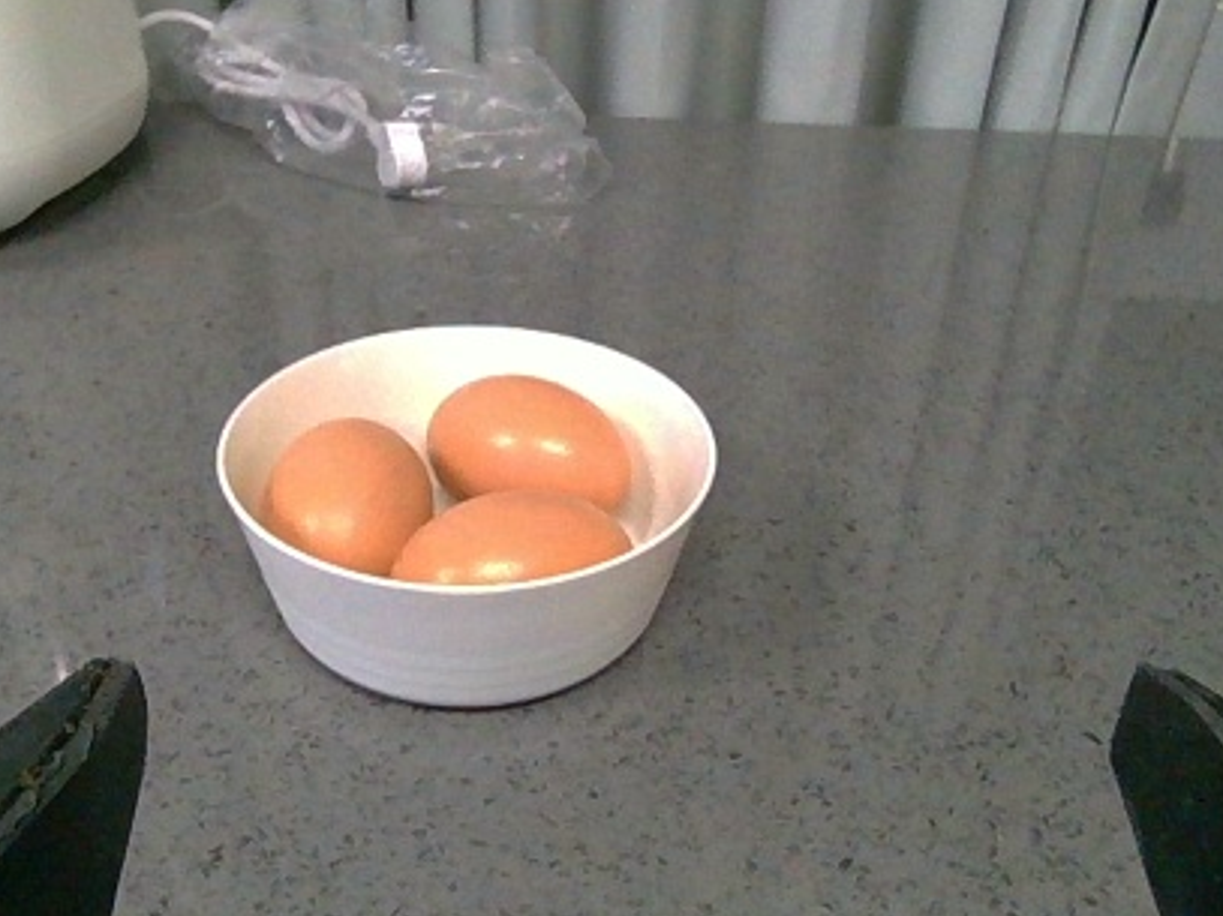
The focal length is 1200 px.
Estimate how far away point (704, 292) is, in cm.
48.2
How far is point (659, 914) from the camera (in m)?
0.227
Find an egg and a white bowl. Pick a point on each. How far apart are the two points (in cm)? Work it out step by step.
Egg: pixel (494, 539), depth: about 25.9 cm
White bowl: pixel (407, 641), depth: about 25.2 cm
Offset in the image plane: about 2.8 cm
Depth offset = 25.9 - 25.2 = 0.7 cm
Straight-line distance = sqrt(offset in the image plane^2 + depth offset^2) = sqrt(2.8^2 + 0.7^2) = 2.9 cm
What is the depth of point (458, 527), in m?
0.264
